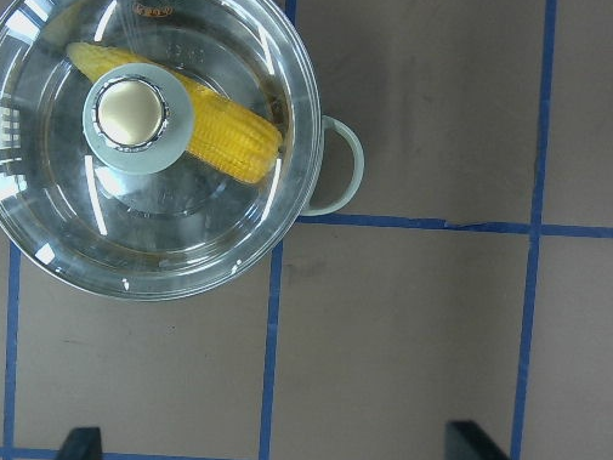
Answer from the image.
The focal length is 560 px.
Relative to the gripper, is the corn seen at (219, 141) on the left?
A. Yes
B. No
A
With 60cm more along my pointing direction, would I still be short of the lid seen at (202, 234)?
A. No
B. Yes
A
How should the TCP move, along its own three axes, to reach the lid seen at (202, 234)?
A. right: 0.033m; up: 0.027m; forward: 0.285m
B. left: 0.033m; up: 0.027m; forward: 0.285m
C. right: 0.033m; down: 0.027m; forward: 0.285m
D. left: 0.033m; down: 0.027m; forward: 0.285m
B
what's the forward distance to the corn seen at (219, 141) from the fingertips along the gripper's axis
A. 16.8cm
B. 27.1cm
B
